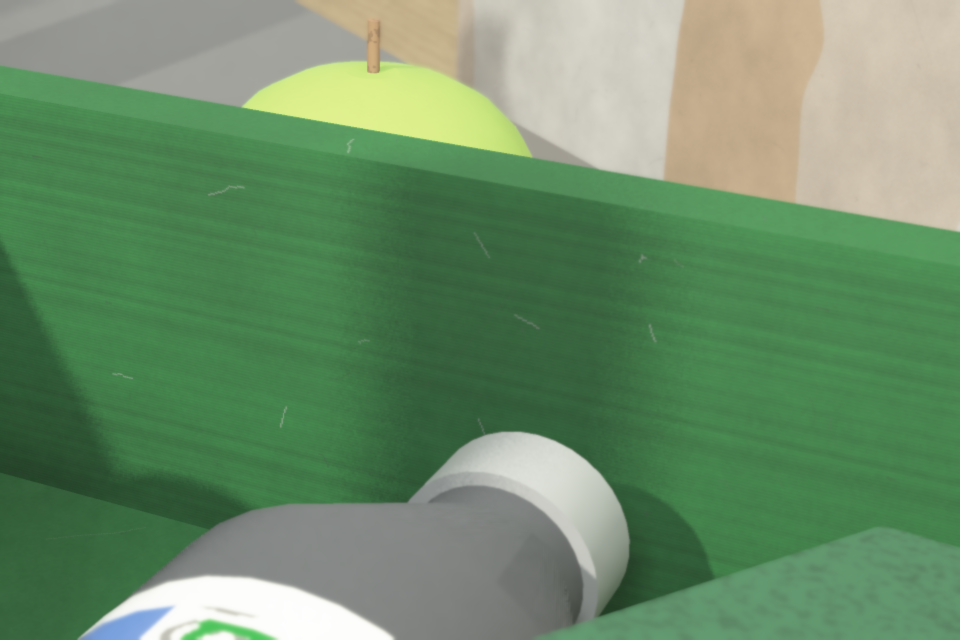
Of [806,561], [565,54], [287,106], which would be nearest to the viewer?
[806,561]

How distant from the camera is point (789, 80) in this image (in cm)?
68.3

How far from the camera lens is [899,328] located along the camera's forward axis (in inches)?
9.38

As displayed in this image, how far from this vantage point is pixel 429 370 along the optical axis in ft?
0.89

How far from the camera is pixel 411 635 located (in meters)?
0.17

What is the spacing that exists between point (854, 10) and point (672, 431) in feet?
1.38

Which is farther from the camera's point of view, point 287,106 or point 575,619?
point 287,106

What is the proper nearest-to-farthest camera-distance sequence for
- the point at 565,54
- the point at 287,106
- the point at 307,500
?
the point at 307,500 < the point at 287,106 < the point at 565,54

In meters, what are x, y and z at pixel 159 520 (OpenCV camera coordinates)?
(-0.056, 0.035, 0.303)

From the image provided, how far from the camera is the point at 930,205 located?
62.5 centimetres

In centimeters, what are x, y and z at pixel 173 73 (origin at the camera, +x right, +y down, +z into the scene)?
(-10.0, -8.1, 57.1)

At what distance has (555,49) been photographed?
0.83 m

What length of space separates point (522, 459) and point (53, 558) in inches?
3.83

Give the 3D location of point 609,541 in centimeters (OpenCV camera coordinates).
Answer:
(1.7, 3.0, 23.5)

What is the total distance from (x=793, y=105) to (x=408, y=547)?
0.53 metres

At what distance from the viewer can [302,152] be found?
26.6 centimetres

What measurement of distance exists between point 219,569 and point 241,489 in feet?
0.38

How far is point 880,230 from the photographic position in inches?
9.57

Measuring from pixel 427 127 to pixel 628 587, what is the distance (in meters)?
0.10

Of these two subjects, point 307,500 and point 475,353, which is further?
point 307,500

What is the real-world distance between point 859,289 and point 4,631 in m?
0.14

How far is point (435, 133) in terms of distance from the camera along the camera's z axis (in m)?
0.32
